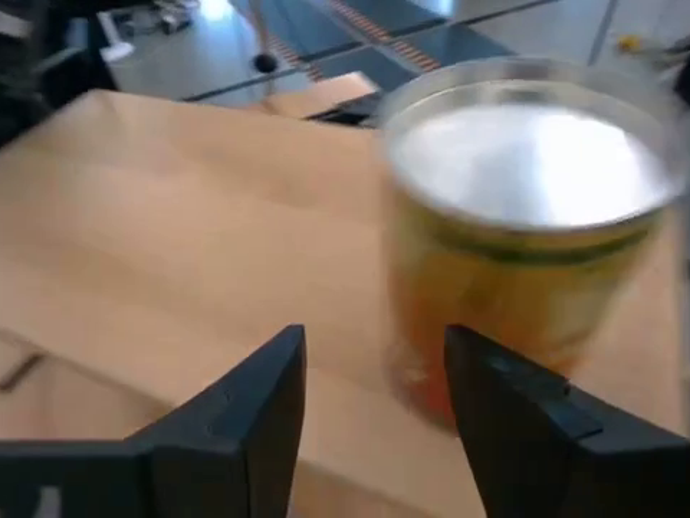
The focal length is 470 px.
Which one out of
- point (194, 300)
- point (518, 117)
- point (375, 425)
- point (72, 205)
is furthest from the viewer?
point (72, 205)

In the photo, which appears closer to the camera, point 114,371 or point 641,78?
point 114,371

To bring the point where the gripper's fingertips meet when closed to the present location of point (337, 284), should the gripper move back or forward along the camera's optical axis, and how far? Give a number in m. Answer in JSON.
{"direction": "forward", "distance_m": 0.106}

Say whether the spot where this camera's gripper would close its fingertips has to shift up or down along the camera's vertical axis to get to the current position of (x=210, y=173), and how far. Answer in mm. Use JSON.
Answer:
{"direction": "up", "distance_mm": 70}

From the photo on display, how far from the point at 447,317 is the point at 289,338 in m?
0.047

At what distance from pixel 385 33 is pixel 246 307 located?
2951 millimetres

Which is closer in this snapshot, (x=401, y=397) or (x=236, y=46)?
(x=401, y=397)

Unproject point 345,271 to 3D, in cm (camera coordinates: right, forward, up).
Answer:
(0.0, 22.1, -0.6)

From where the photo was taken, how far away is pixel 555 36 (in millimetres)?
2601

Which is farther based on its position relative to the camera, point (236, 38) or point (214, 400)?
point (236, 38)

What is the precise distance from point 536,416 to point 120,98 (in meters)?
0.389

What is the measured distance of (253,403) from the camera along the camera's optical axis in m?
0.068

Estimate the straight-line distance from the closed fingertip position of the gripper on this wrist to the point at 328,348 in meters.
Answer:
0.086

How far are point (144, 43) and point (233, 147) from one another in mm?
3316

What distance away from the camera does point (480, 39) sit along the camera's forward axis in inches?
104.29

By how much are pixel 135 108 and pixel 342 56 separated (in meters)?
2.509

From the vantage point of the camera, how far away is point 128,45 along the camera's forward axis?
10.051 ft

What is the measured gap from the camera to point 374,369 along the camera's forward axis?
184mm

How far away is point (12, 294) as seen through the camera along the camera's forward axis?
8.91 inches

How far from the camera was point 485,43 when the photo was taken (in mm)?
2601

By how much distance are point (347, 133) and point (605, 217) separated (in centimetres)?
21.8

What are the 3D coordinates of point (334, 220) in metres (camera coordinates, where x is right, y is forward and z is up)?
(-0.006, 0.244, 0.020)

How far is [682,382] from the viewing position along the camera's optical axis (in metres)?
0.170

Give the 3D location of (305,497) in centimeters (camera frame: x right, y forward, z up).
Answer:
(-2.5, 29.0, -14.8)

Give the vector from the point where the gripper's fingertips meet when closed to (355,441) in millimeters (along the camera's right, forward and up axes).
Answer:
(-5, 56, -45)

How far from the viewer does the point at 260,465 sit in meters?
0.066

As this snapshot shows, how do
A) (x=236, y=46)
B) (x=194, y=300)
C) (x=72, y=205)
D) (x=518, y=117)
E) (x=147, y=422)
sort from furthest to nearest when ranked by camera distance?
1. (x=236, y=46)
2. (x=147, y=422)
3. (x=72, y=205)
4. (x=194, y=300)
5. (x=518, y=117)
